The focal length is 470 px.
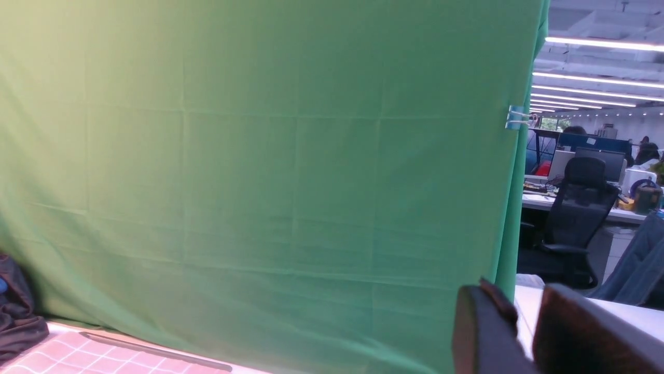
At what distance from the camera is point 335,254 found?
2.421 ft

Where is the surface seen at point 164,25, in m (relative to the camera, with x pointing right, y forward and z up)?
(-0.263, 0.702, 0.252)

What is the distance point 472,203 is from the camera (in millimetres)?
668

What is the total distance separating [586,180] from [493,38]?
200.8 cm

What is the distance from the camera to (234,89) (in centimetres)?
70.1

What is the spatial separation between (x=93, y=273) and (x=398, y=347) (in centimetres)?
55.4

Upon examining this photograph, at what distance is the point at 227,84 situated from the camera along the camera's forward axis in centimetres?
70.2

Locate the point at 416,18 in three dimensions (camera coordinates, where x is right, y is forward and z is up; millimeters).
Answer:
(98, 621, 233)

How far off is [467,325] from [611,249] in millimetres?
2485

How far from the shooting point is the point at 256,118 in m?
0.70

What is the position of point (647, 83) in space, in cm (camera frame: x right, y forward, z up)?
(319.9, 493.6, 117.3)

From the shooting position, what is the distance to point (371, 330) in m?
0.76

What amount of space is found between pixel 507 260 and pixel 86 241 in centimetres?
70.3

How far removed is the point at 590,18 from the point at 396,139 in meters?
5.18

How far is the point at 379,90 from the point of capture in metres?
0.65

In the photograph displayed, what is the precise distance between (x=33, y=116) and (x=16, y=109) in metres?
0.04

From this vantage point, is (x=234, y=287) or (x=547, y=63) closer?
(x=234, y=287)

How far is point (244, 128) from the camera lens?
712 millimetres

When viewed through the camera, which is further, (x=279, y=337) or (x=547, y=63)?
(x=547, y=63)

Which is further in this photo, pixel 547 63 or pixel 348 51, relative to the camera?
pixel 547 63

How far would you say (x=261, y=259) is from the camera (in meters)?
0.77
